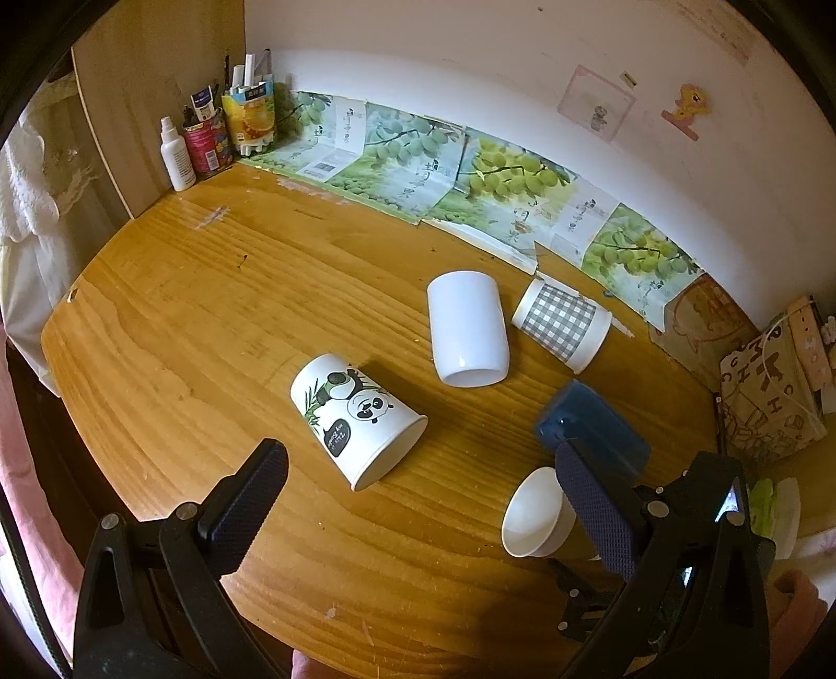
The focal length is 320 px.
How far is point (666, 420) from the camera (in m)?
0.298
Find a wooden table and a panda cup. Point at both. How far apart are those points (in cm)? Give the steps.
Wooden table: at (173, 323), depth ≈ 26.9 cm
Panda cup: at (355, 413), depth ≈ 19.6 cm
Gap in the image plane ≈ 23.2 cm
Depth gap = 26.9 - 19.6 = 7.3 cm
Distance = √(gap in the image plane² + depth gap²) = √(23.2² + 7.3²) = 24.3 cm
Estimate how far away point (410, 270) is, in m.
0.336
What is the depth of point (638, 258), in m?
0.350
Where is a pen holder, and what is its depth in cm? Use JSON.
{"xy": [208, 141], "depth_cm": 33.5}
